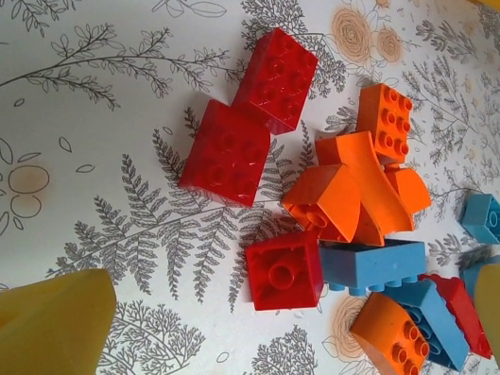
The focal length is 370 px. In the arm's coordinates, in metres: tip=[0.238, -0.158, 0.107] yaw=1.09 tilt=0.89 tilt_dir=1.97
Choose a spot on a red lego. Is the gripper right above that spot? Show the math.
Red lego: at (276, 84)
Where the gripper would land: (167, 256)
Gap right in the picture ≈ 0.045 m
Gap up in the picture ≈ 0.084 m
Picture right, in the arm's axes = (cos(yaw), sin(yaw)) = (cos(1.09), sin(1.09)) = (0.462, 0.887)
Picture up, in the arm's axes = (-sin(yaw), cos(yaw)) = (-0.887, 0.462)
Move = gap right · picture right + gap up · picture up = 0.045 · (0.462, 0.887) + 0.084 · (-0.887, 0.462) = (-0.054, 0.079) m
Target = tip + move = (0.238, -0.158) + (-0.054, 0.079) = (0.184, -0.079) m
Distance to move = √((-0.054)² + 0.079²) = 0.096 m
Lined up (within 0.02 m)? 0.096 ≥ 0.02, so no
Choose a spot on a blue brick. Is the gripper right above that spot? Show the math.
Blue brick: at (357, 266)
Where the gripper would land: (167, 256)
Gap right in the picture ≈ 0.091 m
Gap up in the picture ≈ -0.010 m
Picture right, in the arm's axes = (cos(yaw), sin(yaw)) = (cos(1.09), sin(1.09)) = (0.462, 0.887)
Picture up, in the arm's axes = (-sin(yaw), cos(yaw)) = (-0.887, 0.462)
Move = gap right · picture right + gap up · picture up = 0.091 · (0.462, 0.887) + (-0.010) · (-0.887, 0.462) = (0.051, 0.076) m
Target = tip + move = (0.238, -0.158) + (0.051, 0.076) = (0.289, -0.082) m
Distance to move = √(0.051² + 0.076²) = 0.092 m
Lined up (within 0.02 m)? 0.092 ≥ 0.02, so no
